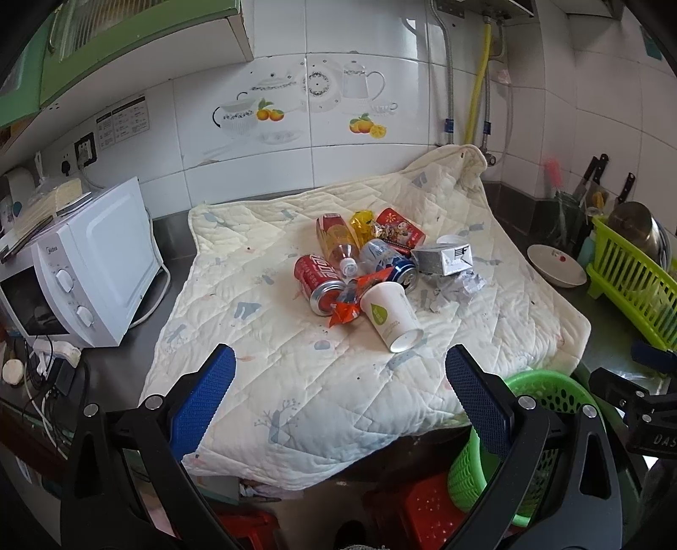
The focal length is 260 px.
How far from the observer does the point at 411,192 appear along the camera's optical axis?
61.5 cm

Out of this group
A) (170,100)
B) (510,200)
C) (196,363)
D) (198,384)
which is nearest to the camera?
(198,384)

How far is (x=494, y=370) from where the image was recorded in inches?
12.13

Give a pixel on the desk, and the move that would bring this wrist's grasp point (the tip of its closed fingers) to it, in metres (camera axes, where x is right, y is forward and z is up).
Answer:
(178, 254), offset (-0.455, 0.499, 0.088)

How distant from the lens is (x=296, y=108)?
522mm

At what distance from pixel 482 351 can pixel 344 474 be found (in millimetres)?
697

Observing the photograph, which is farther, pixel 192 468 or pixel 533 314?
pixel 533 314

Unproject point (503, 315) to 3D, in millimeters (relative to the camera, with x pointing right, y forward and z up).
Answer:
(284, 388, -74)

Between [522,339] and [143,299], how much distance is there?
0.75 meters

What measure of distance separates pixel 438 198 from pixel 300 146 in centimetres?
35.8

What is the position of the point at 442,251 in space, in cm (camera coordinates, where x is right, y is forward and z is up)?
(15.9, 38.6, 3.3)

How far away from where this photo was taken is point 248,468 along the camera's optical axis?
0.25m

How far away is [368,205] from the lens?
64.9 cm

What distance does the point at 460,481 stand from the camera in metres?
0.29

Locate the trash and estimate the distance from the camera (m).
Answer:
[376,277], 0.356 m

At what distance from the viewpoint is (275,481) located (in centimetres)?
25.7

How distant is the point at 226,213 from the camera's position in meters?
0.58

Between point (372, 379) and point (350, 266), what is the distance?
219mm

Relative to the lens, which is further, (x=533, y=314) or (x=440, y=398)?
(x=533, y=314)
